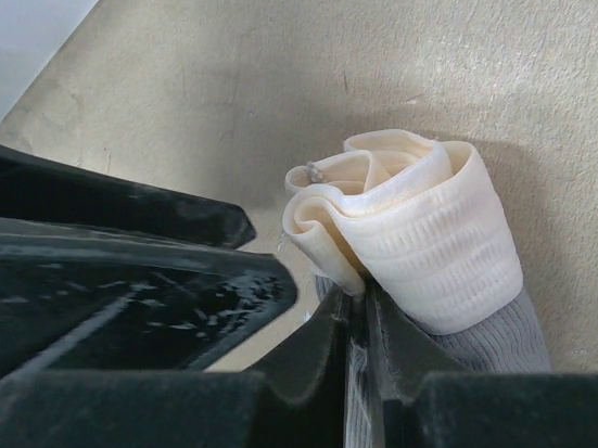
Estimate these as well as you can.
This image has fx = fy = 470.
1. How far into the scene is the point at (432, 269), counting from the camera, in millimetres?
Roughly 105 millimetres.
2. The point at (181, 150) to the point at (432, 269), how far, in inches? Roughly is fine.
5 inches
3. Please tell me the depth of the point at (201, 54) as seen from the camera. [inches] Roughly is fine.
Somewhere near 7 inches.
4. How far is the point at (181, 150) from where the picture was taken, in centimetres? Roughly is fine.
20 centimetres from the camera.
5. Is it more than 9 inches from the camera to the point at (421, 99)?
no
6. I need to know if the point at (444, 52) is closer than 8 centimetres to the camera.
no
